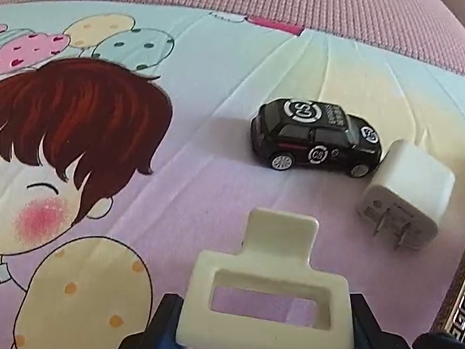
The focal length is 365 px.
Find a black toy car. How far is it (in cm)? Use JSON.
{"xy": [315, 137], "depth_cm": 17.6}
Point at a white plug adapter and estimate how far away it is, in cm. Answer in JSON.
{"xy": [407, 194], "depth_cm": 16.2}
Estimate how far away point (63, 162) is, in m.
0.165
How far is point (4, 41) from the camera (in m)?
0.219
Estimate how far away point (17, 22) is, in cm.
24.2
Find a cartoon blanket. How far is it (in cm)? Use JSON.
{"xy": [25, 218], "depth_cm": 14.7}
